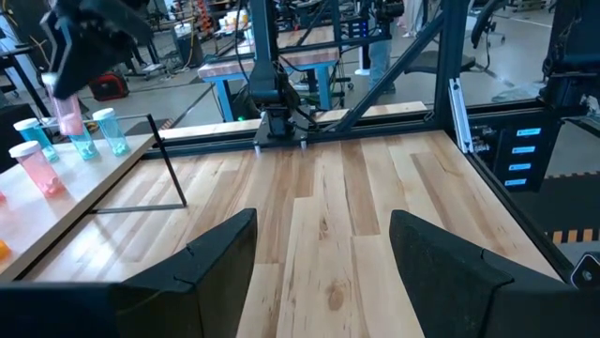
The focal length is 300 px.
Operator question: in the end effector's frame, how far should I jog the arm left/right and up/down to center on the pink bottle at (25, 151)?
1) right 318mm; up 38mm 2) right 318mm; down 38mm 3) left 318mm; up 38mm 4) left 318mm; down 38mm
4
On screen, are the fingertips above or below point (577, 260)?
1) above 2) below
1
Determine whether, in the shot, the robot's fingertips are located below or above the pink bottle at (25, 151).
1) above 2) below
2
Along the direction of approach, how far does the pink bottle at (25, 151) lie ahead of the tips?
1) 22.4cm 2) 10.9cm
1
